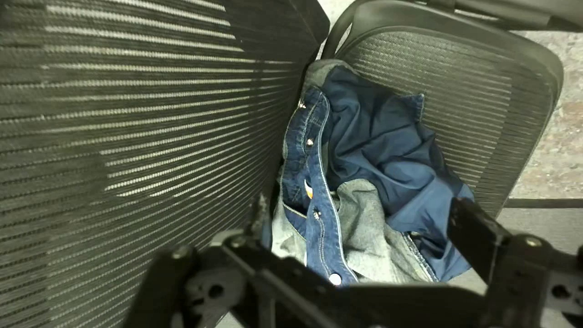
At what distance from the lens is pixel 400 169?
0.47 metres

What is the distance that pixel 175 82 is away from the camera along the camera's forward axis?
258mm

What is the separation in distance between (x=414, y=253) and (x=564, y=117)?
88.8 cm

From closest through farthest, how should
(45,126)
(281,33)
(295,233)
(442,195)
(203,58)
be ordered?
(45,126) < (203,58) < (281,33) < (442,195) < (295,233)

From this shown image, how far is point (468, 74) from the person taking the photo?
23.27 inches

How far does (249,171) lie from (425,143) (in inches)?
10.56

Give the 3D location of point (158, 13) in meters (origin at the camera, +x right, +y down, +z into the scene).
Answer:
(-0.087, -0.097, 0.216)

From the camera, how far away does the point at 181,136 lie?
29.0 centimetres

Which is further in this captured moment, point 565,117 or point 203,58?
point 565,117

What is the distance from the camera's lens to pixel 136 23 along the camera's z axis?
20.7 centimetres

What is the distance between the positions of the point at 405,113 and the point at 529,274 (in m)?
0.48

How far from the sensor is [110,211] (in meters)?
0.25

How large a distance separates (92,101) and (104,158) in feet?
0.14

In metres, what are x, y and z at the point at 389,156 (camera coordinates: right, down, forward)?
(0.145, -0.013, 0.502)

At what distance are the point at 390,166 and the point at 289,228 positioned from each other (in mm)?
239

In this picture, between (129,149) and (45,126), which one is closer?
(45,126)

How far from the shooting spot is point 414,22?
56.3 centimetres

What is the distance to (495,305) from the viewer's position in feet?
0.25

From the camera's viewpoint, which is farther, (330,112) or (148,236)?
(330,112)

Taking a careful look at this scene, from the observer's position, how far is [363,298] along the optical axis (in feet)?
0.28

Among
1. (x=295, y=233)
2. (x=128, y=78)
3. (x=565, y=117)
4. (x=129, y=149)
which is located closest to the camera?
(x=128, y=78)

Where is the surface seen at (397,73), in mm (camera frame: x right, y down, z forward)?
(191, -165, 606)

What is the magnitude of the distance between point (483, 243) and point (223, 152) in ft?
0.91
